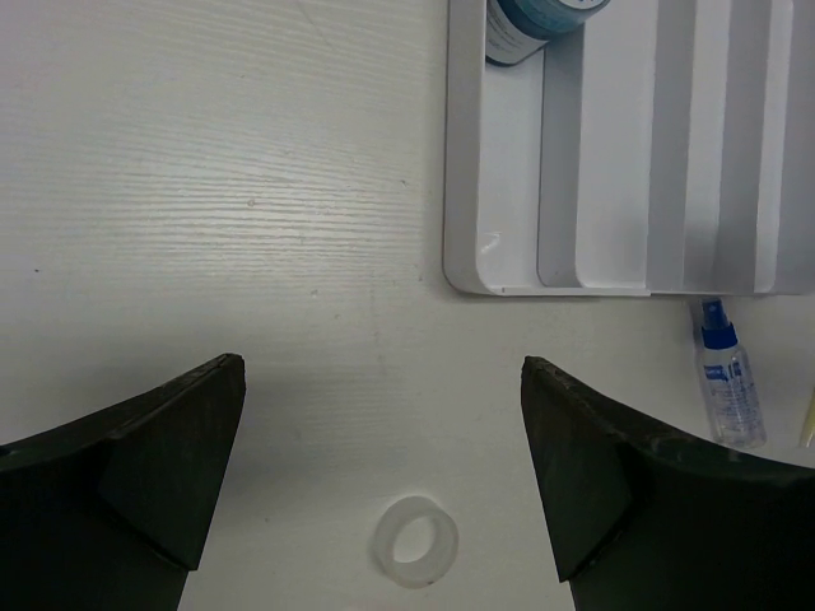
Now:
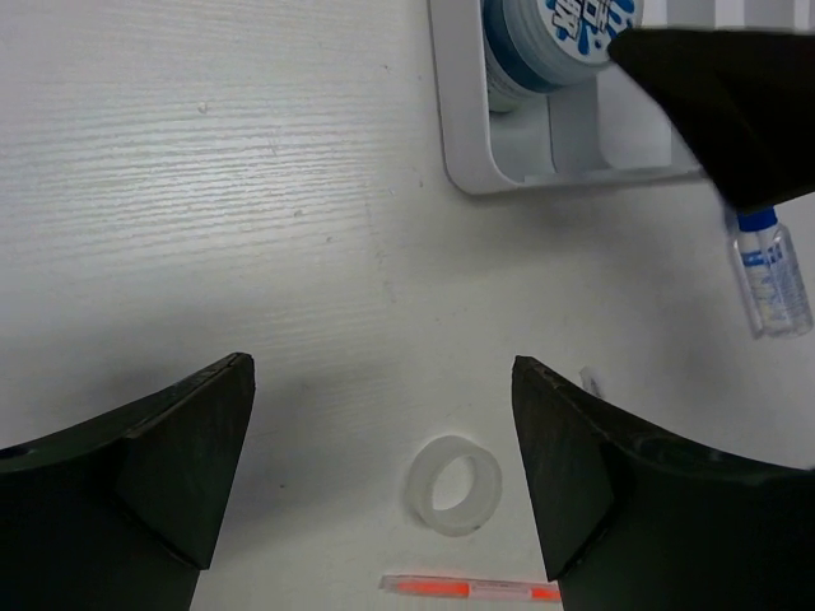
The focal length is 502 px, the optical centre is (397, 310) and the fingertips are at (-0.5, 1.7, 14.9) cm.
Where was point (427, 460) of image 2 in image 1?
[395, 515]
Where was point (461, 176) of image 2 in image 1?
[454, 274]
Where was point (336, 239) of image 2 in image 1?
[343, 317]
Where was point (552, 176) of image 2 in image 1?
[535, 286]
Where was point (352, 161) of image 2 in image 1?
[364, 254]
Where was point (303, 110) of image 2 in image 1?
[331, 210]
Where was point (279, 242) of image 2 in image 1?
[295, 314]
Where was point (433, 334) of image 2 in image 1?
[414, 405]
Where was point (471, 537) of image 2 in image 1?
[425, 591]
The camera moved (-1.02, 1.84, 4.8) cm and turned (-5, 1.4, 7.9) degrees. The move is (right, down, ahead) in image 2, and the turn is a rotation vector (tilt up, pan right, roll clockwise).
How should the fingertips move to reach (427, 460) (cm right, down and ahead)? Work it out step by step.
Same point in image 1: (395, 515)
Lens distortion: small
Without the rotation = (395, 515) rotated by (5, -1.4, -7.9) degrees = (407, 465)
Shift in x = 407 - 427 = -20 px
Pixels from centre = 407 - 397 = 10 px
Depth = (focal length × move right - pixels from centre × move ahead) / shift = (502 × (-1.02) - 10 × 4.8) / (-20) = (-512.04 - 48) / (-20) = -560.04 / (-20) = 28.0 cm
Right of the camera = (x - centre x) × depth / focal length = (427 - 397) × 28.0 / 502 = 1.7 cm
Down from the camera = (y - centre y) × depth / focal length = (460 - 310) × 28.0 / 502 = 8.4 cm
From the fingertips = (right, down, depth) - fingertips = (1.7, 8.4, 28.0) - (-0.5, 1.7, 14.9) = (2.2, 6.7, 13.1) cm
Between the fingers? no
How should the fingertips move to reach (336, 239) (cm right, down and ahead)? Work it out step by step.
Same point in image 1: (343, 317)
Lens distortion: small
Without the rotation = (343, 317) rotated by (5, -1.4, -7.9) degrees = (329, 281)
Shift in y = 281 - 239 = 42 px
Pixels from centre = 281 - 310 = -29 px
Depth = (focal length × move down - pixels from centre × move ahead) / shift = (502 × 1.84 - (-29) × 4.8) / 42 = (923.68 - (-139.2)) / 42 = 1062.88 / 42 = 25.3 cm
Right of the camera = (x - centre x) × depth / focal length = (336 - 397) × 25.3 / 502 = -3.1 cm
Down from the camera = (y - centre y) × depth / focal length = (239 - 310) × 25.3 / 502 = -3.6 cm
From the fingertips = (right, down, depth) - fingertips = (-3.1, -3.6, 25.3) - (-0.5, 1.7, 14.9) = (-2.6, -5.3, 10.4) cm
Between the fingers? no
